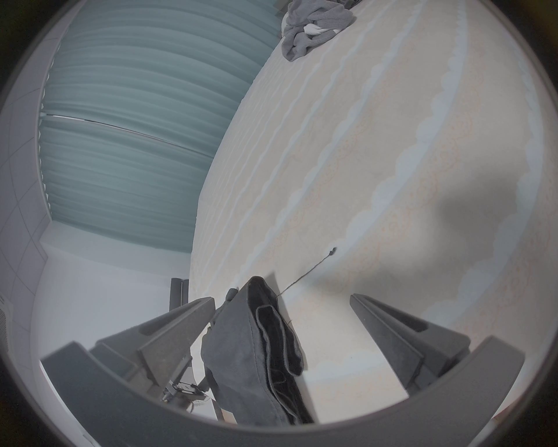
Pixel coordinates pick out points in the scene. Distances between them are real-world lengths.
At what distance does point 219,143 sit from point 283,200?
1.510 metres

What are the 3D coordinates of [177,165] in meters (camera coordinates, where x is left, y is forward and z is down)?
(1.055, 1.330, -0.604)

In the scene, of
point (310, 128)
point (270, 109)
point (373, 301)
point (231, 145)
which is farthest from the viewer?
point (231, 145)

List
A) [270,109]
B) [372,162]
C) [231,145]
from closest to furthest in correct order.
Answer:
[372,162], [270,109], [231,145]

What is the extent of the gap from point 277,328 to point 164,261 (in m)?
2.498

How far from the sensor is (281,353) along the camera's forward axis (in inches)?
4.19

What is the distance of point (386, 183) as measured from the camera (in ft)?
0.287

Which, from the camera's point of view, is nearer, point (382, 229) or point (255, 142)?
point (382, 229)

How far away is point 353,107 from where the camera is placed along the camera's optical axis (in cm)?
11.8

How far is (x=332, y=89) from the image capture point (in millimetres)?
146

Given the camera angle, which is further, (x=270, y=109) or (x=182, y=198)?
(x=182, y=198)

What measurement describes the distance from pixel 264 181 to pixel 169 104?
1.518 meters

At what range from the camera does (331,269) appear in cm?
11.0

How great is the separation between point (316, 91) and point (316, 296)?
25.8 centimetres

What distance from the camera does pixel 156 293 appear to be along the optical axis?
66.22 inches

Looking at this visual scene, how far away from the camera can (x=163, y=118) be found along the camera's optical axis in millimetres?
976

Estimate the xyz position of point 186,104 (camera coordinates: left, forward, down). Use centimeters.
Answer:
(81.8, 98.1, -105.2)

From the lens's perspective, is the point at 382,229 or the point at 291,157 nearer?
the point at 382,229

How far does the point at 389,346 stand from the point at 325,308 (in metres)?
0.060

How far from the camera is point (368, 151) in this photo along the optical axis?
102 millimetres

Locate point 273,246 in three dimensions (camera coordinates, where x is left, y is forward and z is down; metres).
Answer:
(0.006, 0.179, 0.027)

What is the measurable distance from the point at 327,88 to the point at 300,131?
0.242 ft

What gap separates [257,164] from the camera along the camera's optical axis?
0.274 metres
